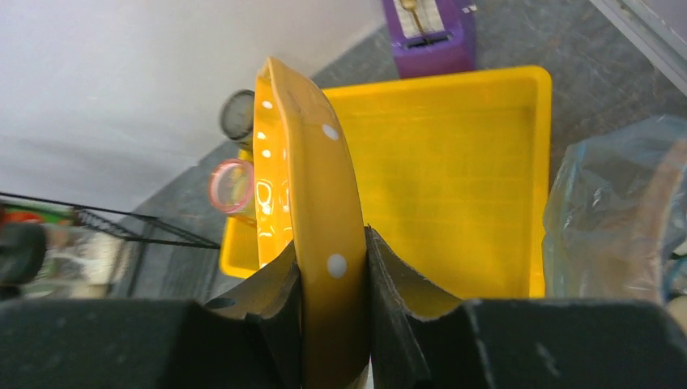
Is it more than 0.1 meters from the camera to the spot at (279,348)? Nope.
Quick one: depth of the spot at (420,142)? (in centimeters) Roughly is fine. Depth: 43 centimeters.
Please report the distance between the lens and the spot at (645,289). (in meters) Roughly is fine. About 0.12 meters from the camera.
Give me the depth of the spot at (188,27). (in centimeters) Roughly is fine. 41 centimeters or so.
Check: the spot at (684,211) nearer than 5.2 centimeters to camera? Nope.
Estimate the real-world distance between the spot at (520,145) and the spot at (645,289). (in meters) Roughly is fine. That's roughly 0.29 meters.
